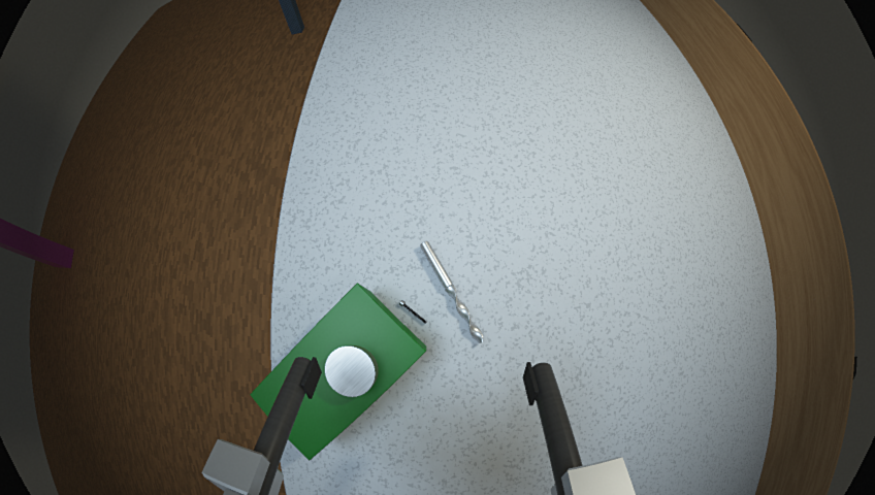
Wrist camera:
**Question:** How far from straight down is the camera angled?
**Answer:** 15 degrees.

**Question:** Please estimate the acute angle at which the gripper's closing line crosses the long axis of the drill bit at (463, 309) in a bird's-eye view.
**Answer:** 60 degrees.

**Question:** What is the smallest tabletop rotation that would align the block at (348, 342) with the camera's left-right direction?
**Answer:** 46 degrees.

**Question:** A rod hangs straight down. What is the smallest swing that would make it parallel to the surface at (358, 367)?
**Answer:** 90 degrees.

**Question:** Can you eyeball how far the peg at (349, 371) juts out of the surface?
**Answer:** 0.5 inches.

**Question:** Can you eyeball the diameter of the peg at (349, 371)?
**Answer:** 1.2 inches.

